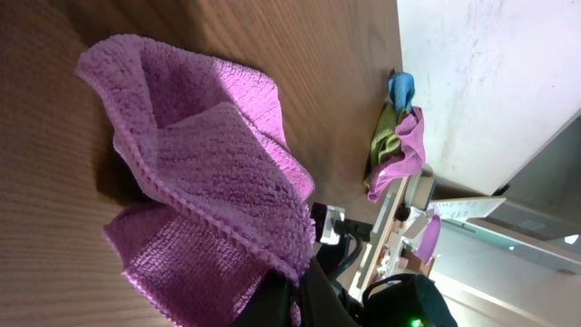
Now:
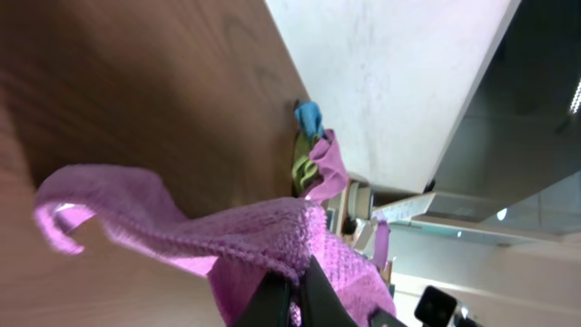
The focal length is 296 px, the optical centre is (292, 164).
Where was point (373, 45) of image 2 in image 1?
[498, 19]
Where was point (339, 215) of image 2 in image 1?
[396, 199]
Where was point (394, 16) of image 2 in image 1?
out of view
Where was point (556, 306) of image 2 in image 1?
out of view
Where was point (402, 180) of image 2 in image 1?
[473, 177]
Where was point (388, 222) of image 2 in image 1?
[441, 218]
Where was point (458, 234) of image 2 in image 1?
[511, 248]
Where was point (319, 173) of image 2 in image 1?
[401, 149]
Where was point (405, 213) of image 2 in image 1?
[462, 213]
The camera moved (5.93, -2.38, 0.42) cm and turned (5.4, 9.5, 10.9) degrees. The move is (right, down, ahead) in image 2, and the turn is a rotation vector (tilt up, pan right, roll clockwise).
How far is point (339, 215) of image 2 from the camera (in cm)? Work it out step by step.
Same point in image 1: (396, 199)
Lens distortion: small
With the camera's turn undone = (396, 199) rotated by (-5.4, -9.5, -10.9) degrees = (352, 210)
Shift in x = 352 - 339 = 13 px
Pixels from centre = 352 - 292 = 60 px
Depth = (focal length * move right - pixels from centre * move ahead) / shift = (296 * 5.93 - 60 * 0.42) / 13 = (1755.28 - 25.2) / 13 = 1730.08 / 13 = 133.1 cm
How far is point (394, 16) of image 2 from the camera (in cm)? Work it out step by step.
Same point in image 1: out of view, so can't triangulate
Depth by eye ~ 49.6 cm
